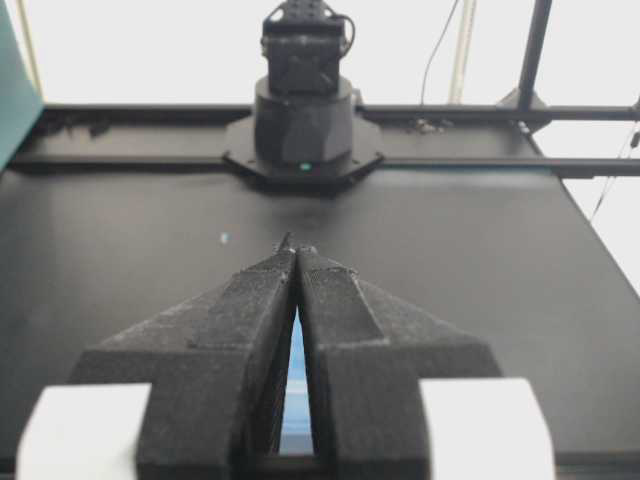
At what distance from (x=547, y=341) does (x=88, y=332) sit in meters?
0.341

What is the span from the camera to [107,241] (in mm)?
585

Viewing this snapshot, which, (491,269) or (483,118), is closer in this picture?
(491,269)

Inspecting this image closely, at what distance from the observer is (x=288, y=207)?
63.9 centimetres

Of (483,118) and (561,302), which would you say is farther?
(483,118)

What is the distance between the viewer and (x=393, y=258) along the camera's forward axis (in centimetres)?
56.0

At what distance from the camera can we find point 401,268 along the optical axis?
0.548 m

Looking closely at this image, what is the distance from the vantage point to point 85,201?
65.2 centimetres

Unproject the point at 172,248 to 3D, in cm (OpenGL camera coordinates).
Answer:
(-12.3, -1.1, -57.4)

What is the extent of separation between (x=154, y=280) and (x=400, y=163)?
0.321 metres

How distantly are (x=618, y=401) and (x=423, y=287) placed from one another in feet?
0.548

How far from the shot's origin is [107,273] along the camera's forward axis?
21.32 inches

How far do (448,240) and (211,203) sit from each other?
0.783 feet

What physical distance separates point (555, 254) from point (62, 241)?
449mm

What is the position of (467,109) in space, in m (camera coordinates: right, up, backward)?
(0.211, 0.168, -0.844)

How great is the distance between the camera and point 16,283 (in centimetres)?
53.0

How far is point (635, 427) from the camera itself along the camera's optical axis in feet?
1.310

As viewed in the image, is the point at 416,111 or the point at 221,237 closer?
the point at 221,237

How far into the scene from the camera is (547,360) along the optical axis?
1.478ft

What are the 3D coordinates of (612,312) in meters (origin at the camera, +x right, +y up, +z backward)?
(0.240, -0.060, -0.500)

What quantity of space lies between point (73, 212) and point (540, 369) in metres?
0.453
